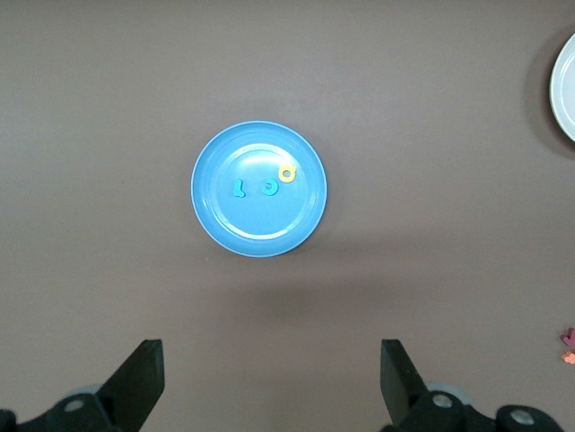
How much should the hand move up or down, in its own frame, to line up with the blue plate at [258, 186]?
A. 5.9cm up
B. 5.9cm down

A

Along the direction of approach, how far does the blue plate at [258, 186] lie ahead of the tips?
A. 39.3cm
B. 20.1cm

A

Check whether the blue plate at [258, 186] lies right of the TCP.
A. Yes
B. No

B

